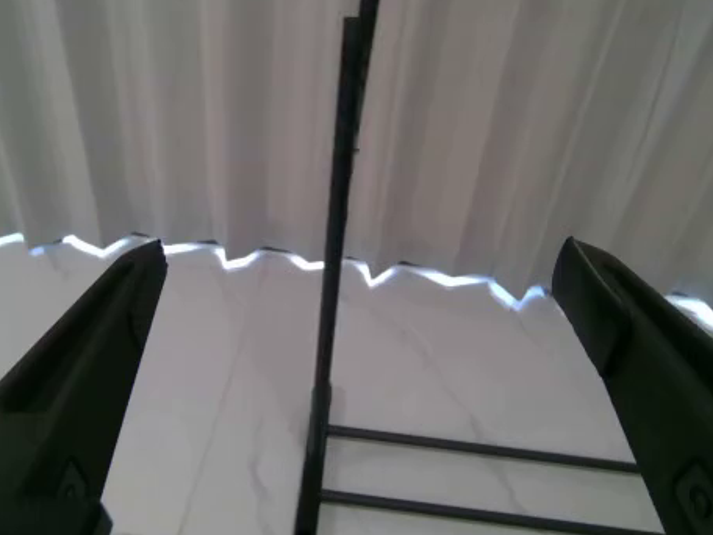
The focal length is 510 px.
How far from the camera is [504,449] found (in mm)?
1020

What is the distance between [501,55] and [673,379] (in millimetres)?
1200

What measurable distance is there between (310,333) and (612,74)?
0.934 m

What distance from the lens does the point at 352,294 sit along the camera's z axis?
4.539ft

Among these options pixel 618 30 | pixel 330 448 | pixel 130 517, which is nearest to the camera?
pixel 130 517

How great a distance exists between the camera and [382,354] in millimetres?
1228

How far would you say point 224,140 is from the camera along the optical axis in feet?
4.262

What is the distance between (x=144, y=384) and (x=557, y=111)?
3.739ft

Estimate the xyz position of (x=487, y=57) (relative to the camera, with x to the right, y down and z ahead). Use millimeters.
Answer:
(304, -493, 1212)

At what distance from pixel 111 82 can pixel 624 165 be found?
130.0cm

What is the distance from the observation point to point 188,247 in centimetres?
147.6

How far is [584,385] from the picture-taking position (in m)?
1.224

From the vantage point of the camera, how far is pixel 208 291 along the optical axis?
4.392ft

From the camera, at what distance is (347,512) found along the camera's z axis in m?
0.869

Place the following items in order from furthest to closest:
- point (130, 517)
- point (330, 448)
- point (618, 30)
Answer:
point (618, 30)
point (330, 448)
point (130, 517)

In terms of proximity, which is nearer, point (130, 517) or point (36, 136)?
point (130, 517)

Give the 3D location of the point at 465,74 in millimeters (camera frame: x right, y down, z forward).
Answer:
(260, -464, 1240)

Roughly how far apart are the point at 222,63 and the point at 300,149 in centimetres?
28.5

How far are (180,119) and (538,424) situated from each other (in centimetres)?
112.3

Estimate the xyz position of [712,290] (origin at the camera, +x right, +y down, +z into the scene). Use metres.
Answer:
(1.034, 0.067, 1.547)

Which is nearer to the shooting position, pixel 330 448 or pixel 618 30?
pixel 330 448

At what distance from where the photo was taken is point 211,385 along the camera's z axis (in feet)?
3.514
